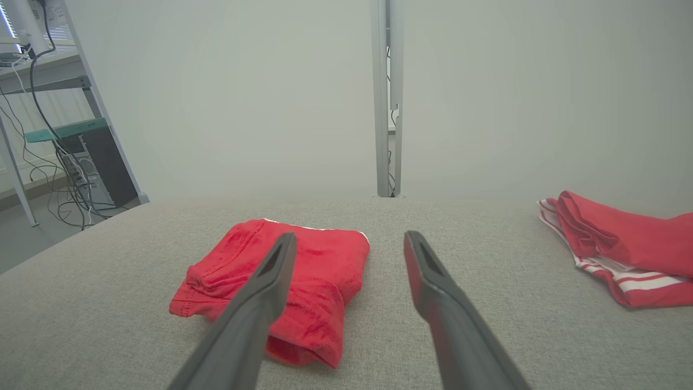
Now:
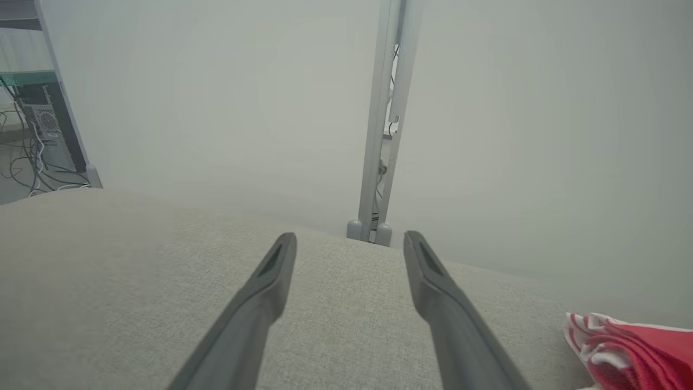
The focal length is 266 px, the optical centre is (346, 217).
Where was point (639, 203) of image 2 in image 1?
[601, 138]
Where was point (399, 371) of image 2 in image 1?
[434, 242]
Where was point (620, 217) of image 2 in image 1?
[588, 152]
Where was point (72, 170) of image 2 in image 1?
[113, 206]
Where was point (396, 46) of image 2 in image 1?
[387, 48]
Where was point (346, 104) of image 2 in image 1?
[354, 103]
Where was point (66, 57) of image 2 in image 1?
[113, 103]
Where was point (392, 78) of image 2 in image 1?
[388, 76]
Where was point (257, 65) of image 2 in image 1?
[279, 84]
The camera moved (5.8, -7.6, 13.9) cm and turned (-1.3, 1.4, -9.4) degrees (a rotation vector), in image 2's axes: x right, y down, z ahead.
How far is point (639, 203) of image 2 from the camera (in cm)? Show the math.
Match in image 1: (601, 138)
Lens distortion: too large to triangulate
Depth ≈ 48.7 cm
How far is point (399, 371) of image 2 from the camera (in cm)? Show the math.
Match in image 1: (434, 242)
Lens distortion: small
Without the rotation = (434, 242) rotated by (1.3, -1.4, 9.4) degrees = (422, 249)
Disparity in y = 249 - 371 = -122 px
Pixels from centre = 249 - 217 = 32 px
Depth = (focal length · move down - pixels from centre · move ahead) / disparity = (266 · (-7.6) - 32 · 13.9) / (-122) = (-2021.6 - 444.8) / (-122) = -2466.4 / (-122) = 20.2 cm
